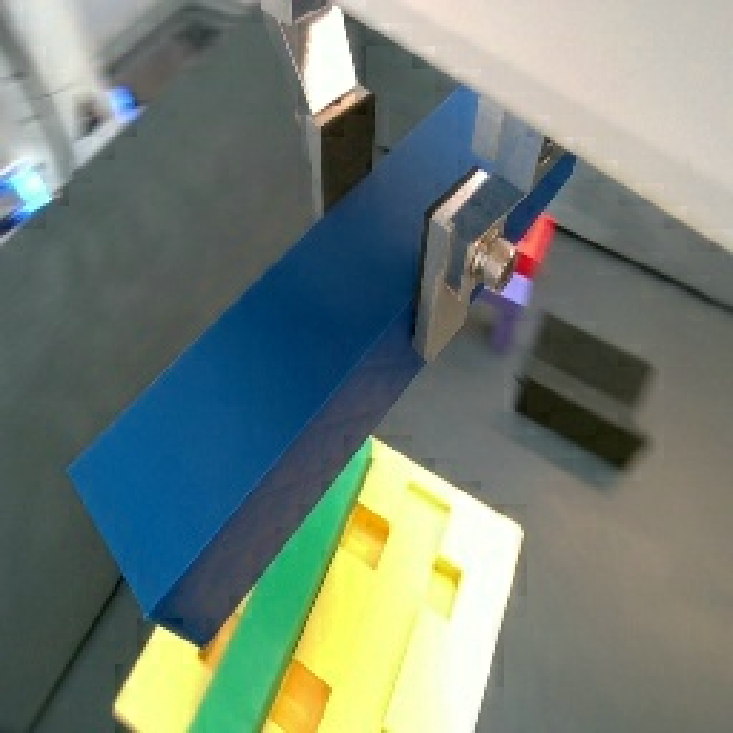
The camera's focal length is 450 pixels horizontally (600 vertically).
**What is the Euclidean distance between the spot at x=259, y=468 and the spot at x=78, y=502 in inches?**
Approximately 13.4 inches.

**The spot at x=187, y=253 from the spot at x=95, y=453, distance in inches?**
Approximately 14.3 inches.

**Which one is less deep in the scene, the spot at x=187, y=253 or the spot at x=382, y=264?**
The spot at x=382, y=264.

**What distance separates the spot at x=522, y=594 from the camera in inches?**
Approximately 15.7 inches.

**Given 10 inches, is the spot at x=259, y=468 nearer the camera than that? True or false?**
True.

